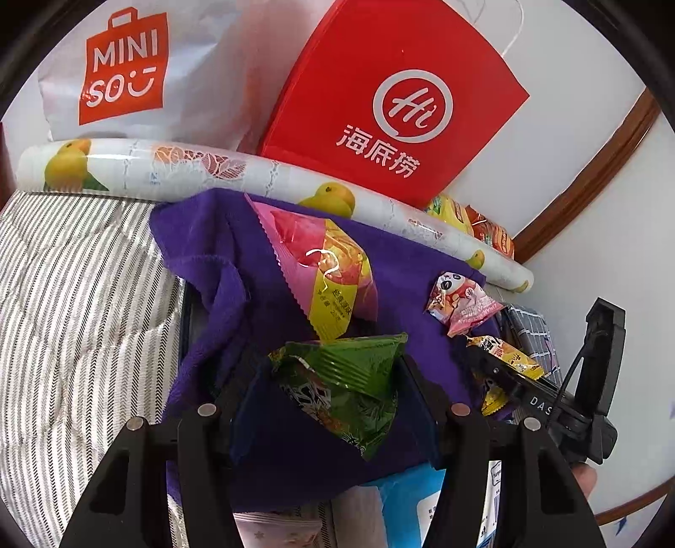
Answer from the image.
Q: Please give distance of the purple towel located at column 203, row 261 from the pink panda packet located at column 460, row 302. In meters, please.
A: 0.245 meters.
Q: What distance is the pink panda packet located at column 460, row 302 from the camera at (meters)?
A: 0.255 meters.
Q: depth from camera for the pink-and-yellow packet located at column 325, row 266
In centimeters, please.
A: 15.6 centimeters.
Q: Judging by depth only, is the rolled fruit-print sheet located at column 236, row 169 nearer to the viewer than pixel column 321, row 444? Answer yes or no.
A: No.
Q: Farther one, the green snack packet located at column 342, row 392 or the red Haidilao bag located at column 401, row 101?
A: The red Haidilao bag.
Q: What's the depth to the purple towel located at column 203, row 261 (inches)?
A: 5.5 inches.
